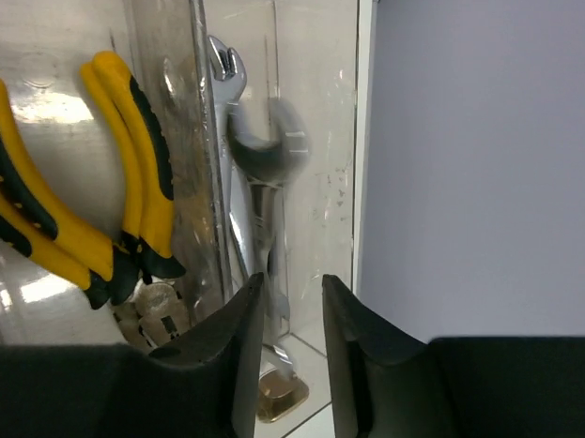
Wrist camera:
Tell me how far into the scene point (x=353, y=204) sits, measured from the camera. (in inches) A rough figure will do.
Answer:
It's 11 inches away.
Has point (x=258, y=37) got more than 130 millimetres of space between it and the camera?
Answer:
Yes.
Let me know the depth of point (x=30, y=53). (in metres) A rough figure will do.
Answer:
I'd estimate 0.14 metres.
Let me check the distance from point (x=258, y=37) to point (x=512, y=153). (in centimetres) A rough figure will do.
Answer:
roughly 19 centimetres
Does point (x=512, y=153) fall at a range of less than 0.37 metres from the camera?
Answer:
Yes.
